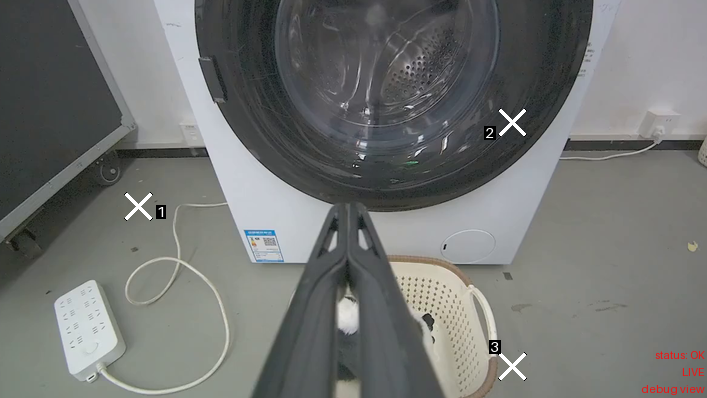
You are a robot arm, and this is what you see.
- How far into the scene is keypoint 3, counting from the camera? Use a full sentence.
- Seen from the camera, keypoint 3 lies at a depth of 21.0 inches.
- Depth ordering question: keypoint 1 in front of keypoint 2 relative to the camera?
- No
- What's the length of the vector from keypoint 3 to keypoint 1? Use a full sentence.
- The direct distance between keypoint 3 and keypoint 1 works out to 44.6 inches.
